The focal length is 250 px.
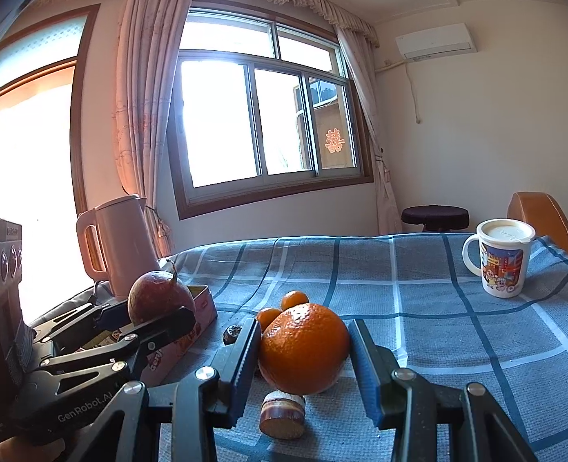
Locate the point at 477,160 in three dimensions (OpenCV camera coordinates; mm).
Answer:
(1723, -708, 1720)

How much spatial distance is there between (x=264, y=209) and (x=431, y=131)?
1808mm

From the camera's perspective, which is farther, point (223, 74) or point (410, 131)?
point (410, 131)

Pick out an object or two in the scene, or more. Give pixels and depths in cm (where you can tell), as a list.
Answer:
- dark little fruit [232,333]
- orange [305,349]: 9.4 cm
- tin [202,306]: 34.0 cm
- purple rind [282,414]: 14.1 cm

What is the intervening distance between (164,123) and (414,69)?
7.759 feet

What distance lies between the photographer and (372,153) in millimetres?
2309

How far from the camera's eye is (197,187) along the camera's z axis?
137.8 cm

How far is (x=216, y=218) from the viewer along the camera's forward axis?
1.409 metres

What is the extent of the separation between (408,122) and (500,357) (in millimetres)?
2583

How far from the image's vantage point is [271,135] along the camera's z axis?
1.745m

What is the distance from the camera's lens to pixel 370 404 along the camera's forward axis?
66mm

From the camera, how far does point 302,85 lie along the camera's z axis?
6.051 feet

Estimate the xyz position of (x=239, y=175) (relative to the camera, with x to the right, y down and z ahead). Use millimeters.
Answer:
(-296, -366, 1607)

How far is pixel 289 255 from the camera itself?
495 millimetres

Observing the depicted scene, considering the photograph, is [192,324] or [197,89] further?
[197,89]

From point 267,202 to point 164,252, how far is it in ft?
2.458

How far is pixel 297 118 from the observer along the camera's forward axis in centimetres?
189.5
